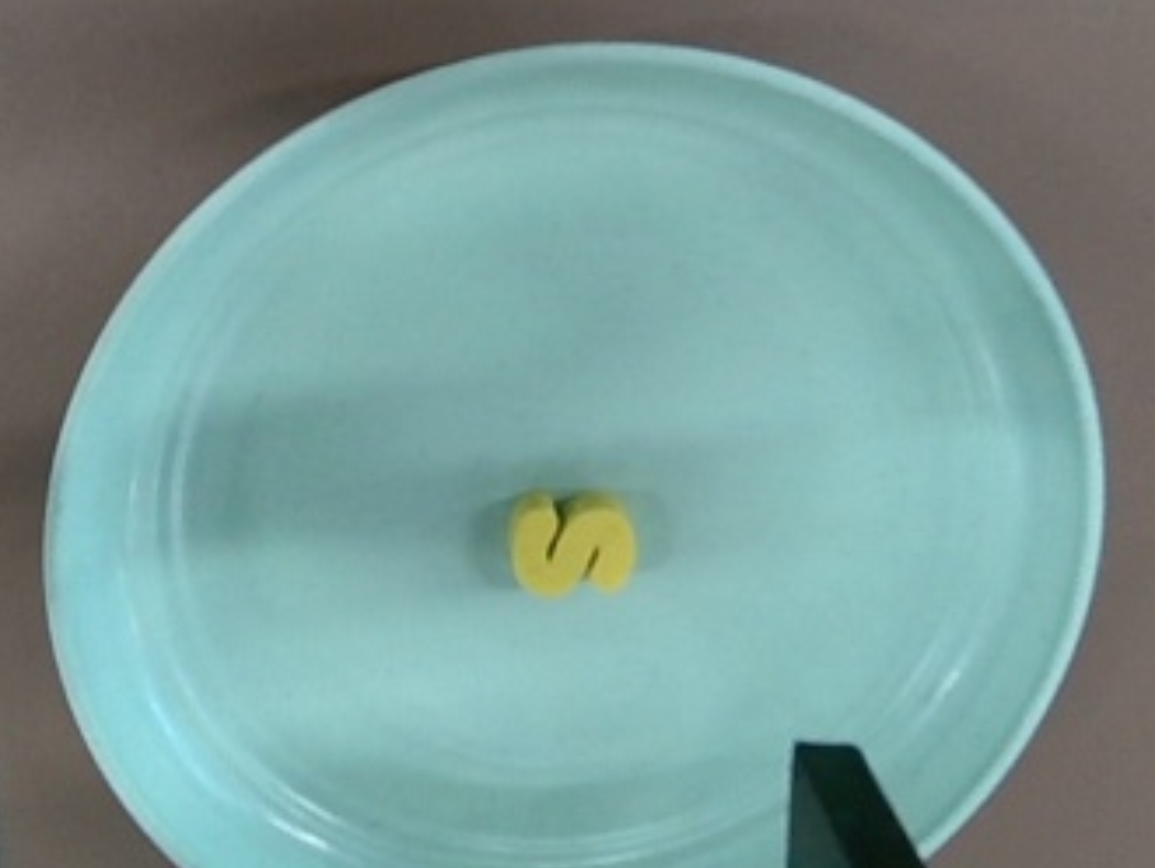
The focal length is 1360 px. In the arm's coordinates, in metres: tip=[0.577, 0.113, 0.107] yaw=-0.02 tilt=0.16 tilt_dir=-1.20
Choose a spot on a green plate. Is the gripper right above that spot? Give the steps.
Green plate: pixel (246, 453)
Where the gripper would land: (400, 448)
Gap right in the image ≈ -0.029 m
Gap up in the image ≈ 0.000 m
Image right, in the arm's axes = (cos(yaw), sin(yaw)) = (cos(-0.02), sin(-0.02)) = (1.000, -0.020)
Image up, in the arm's axes = (-sin(yaw), cos(yaw)) = (0.020, 1.000)
Move = gap right · image right + gap up · image up = -0.029 · (1.000, -0.020) + 0.000 · (0.020, 1.000) = (-0.029, 0.001) m
Goal = tip + move = (0.577, 0.113) + (-0.029, 0.001) = (0.548, 0.114) m
Distance to move = √((-0.029)² + 0.001²) = 0.029 m
Lined up (within 0.02 m)? 0.029 ≥ 0.02, so no
